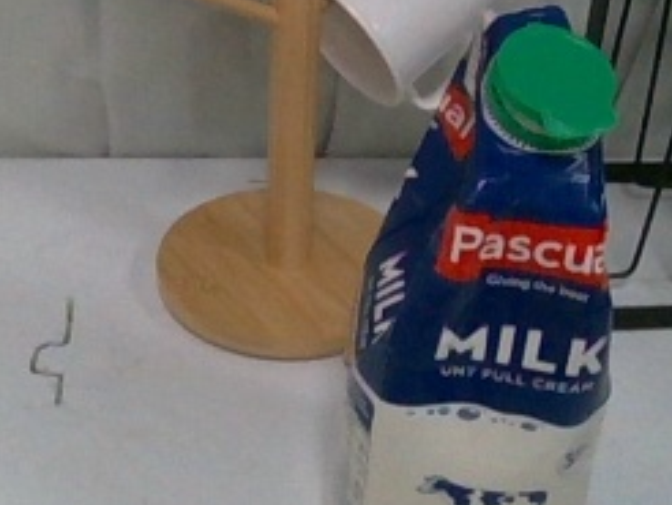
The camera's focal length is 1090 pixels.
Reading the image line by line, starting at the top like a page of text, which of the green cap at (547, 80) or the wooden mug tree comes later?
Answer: the wooden mug tree
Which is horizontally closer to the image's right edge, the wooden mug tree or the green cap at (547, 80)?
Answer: the green cap
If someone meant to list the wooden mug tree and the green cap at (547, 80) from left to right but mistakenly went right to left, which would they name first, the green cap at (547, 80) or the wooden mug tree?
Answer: the green cap
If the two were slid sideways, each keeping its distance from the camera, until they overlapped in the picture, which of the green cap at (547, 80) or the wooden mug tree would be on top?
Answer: the green cap
